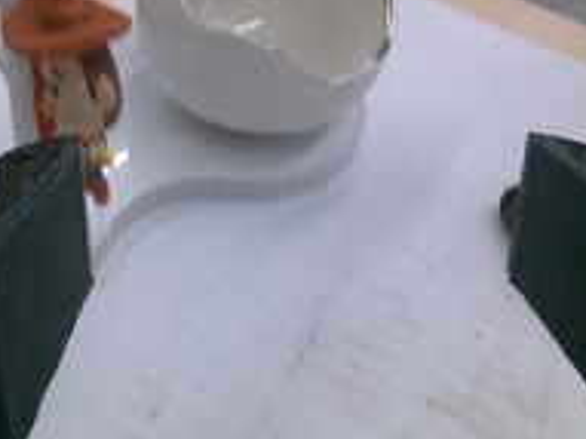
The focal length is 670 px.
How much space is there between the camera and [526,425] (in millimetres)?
289

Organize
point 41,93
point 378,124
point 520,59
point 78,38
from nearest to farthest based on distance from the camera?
point 78,38
point 41,93
point 378,124
point 520,59

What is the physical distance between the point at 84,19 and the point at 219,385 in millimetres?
150

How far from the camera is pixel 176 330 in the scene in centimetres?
28.2

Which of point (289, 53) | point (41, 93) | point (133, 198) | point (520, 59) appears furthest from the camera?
point (520, 59)

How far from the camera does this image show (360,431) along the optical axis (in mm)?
269

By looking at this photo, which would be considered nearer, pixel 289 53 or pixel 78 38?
pixel 78 38

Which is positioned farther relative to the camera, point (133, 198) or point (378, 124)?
point (378, 124)

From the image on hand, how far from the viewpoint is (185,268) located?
0.30 metres

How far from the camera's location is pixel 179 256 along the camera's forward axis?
0.31 m

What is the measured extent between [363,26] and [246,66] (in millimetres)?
96

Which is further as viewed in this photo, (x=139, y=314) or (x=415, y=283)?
(x=415, y=283)

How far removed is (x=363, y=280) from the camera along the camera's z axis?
0.32 meters

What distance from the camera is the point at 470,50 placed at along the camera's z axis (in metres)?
0.51

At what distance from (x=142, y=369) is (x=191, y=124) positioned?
142 mm

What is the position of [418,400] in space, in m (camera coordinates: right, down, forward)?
(0.051, 0.074, 0.285)

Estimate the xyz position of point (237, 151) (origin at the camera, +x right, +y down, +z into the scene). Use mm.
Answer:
(-30, -36, 347)

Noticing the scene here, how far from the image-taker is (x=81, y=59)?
0.20 meters

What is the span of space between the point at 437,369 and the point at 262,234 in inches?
3.99

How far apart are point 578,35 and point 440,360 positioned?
415 mm

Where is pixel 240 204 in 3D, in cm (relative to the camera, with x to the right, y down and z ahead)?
(-2.8, -0.8, 34.2)

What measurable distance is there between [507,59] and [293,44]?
20.8 cm

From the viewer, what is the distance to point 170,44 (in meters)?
0.30
